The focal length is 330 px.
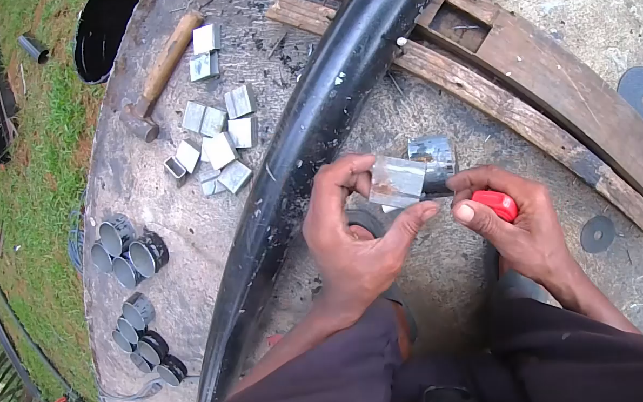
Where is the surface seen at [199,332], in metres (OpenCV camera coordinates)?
(-0.256, 0.250, 0.602)

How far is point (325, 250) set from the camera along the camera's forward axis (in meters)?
0.25

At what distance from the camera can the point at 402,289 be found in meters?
0.47

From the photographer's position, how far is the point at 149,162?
1.663ft

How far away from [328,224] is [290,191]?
96 mm

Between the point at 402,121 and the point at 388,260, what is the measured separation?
0.21 m

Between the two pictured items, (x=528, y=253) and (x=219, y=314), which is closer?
(x=528, y=253)

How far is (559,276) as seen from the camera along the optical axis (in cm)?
22.1

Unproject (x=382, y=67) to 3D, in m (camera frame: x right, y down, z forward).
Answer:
(0.051, -0.126, 0.290)

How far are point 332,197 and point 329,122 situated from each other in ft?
0.29

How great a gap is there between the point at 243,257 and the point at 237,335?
0.443ft

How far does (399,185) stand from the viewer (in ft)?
0.85

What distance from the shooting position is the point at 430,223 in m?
0.43

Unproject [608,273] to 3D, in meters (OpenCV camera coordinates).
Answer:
(0.433, 0.099, 0.357)

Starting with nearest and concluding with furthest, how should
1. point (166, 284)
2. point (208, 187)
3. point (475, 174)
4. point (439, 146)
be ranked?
point (475, 174)
point (439, 146)
point (208, 187)
point (166, 284)

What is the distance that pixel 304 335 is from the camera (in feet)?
0.97

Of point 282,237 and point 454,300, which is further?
point 454,300

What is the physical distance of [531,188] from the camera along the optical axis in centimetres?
22.8

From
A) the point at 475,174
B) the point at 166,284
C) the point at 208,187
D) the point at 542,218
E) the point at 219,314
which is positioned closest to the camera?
the point at 542,218

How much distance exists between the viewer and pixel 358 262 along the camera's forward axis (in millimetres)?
255

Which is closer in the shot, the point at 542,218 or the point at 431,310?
the point at 542,218

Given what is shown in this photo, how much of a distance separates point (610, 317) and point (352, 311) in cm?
24.6

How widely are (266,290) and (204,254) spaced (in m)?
0.19
